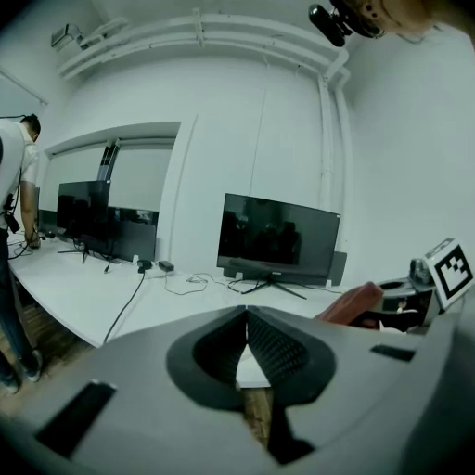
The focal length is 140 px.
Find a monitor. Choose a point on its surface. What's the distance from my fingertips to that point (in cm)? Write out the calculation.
Where the fingertips would meet: at (256, 302), depth ≈ 11.0 cm
Monitor: at (265, 237), depth ≈ 67.2 cm
Ahead = object depth − fingertip depth = 67.2 − 11.0 = 56.2 cm
Right of the fingertips ≈ 8.1 cm
Down from the fingertips ≈ -5.7 cm
Total distance = √(ahead² + right² + down²) = √(56.2² + 8.1² + (-5.7)²) = 57.1 cm
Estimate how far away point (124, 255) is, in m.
0.725
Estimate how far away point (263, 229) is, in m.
0.667
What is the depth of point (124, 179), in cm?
94.0
